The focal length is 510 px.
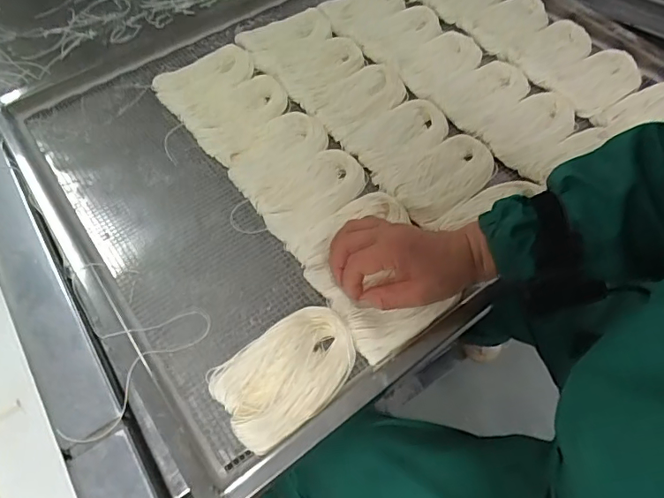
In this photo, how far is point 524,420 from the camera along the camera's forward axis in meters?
1.152

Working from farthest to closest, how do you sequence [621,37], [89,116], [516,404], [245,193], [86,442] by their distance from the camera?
[516,404] > [621,37] > [89,116] > [245,193] > [86,442]

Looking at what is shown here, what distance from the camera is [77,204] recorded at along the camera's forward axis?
1.959 ft

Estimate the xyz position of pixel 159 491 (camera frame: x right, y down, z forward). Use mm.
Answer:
(-152, 211, 448)

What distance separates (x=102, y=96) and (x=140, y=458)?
0.482m

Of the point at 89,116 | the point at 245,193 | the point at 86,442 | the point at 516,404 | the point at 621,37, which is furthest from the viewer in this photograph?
the point at 516,404

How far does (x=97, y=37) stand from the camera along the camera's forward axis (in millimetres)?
747

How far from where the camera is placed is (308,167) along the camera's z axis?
0.622 meters

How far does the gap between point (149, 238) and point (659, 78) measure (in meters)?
0.736

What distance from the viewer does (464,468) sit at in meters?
0.498

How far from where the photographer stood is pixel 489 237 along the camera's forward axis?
0.478 meters

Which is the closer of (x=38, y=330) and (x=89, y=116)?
(x=38, y=330)

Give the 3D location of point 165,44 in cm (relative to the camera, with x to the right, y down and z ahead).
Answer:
(-25.9, -31.7, 75.9)

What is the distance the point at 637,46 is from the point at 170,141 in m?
0.688

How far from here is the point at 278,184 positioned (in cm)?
60.5

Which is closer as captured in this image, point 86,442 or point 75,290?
point 86,442

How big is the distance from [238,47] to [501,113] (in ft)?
1.273

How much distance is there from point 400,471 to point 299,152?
37.7 cm

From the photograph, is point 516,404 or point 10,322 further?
point 516,404

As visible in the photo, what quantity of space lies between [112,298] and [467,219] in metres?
0.402

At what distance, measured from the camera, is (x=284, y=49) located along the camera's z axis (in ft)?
2.486

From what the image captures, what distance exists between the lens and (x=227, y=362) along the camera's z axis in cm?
50.3

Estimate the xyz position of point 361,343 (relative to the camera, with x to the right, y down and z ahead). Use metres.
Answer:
(0.028, 0.092, 0.506)
